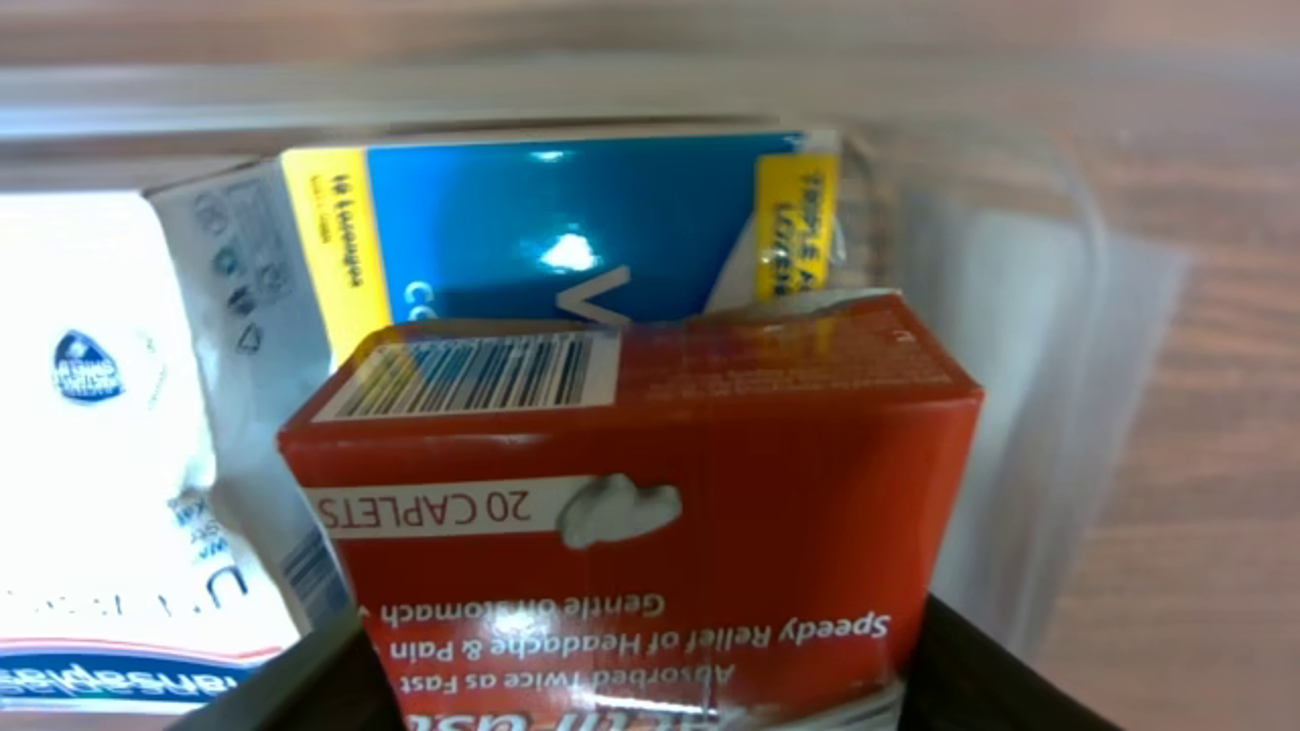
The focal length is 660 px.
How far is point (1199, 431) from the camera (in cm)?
14.6
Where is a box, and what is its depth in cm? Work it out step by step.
Pixel: (634, 506)
Edges: (333, 539), (952, 502)
Size in the image = √((952 − 333)² + (539 − 502)²) = 620 px
Actual size ≈ 6.0 cm
Distance from the camera = focal length × actual size / size in the image = 660 × 6.0 / 620 = 6.4 cm
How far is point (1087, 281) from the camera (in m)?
0.135
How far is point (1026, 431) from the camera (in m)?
0.149
